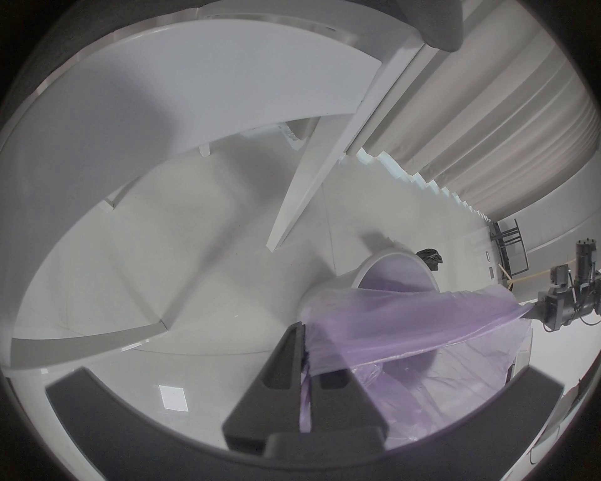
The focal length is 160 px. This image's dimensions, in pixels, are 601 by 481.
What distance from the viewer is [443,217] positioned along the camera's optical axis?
0.809 meters

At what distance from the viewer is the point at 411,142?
62.0cm

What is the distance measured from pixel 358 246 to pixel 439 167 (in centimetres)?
74.8

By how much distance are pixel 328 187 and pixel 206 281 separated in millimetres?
471

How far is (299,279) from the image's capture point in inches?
16.03

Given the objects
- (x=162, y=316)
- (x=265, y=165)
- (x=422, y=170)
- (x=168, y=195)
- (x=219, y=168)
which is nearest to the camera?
(x=162, y=316)

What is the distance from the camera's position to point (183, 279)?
0.315 metres

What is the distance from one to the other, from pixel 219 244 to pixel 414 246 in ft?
2.367

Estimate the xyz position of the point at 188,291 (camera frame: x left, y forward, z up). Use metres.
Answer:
(0.254, 0.311, -0.111)

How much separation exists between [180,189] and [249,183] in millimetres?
200

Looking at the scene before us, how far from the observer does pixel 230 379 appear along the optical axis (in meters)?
0.277

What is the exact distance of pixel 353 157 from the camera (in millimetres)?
667

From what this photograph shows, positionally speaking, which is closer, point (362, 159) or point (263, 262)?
point (263, 262)

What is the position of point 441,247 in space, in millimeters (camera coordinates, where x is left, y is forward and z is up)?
(-746, 692, -33)

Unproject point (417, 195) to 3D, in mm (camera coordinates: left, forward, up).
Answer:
(-643, 759, 255)

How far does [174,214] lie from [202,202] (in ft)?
0.263

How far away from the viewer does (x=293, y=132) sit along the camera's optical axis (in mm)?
548

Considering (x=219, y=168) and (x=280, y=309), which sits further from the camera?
(x=219, y=168)

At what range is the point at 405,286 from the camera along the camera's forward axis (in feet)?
0.912

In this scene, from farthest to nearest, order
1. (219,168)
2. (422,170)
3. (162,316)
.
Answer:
(422,170)
(219,168)
(162,316)

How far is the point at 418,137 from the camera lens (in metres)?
0.577

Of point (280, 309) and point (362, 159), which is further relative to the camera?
point (362, 159)

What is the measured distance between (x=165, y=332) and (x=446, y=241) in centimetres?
122.8
